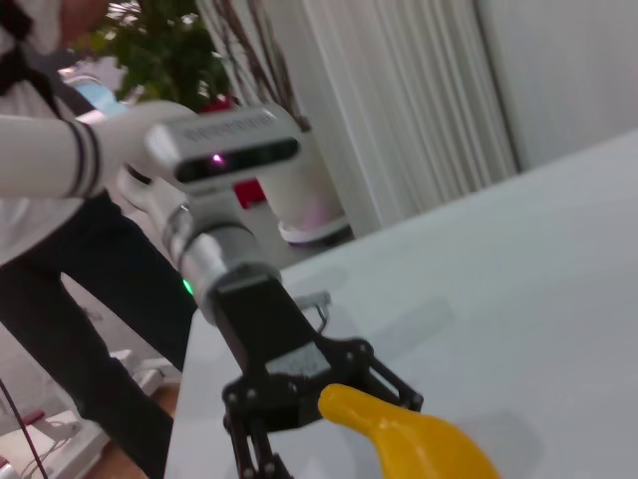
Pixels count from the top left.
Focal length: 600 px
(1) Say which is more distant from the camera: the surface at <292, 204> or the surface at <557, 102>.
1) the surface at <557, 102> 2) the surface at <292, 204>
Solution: 2
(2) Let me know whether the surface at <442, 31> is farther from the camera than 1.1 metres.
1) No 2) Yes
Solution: 2
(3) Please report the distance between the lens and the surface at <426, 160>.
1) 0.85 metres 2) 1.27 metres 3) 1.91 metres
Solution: 3
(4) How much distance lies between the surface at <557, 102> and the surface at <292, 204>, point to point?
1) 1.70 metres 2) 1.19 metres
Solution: 2
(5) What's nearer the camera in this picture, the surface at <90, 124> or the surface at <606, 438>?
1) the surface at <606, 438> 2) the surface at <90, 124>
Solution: 1
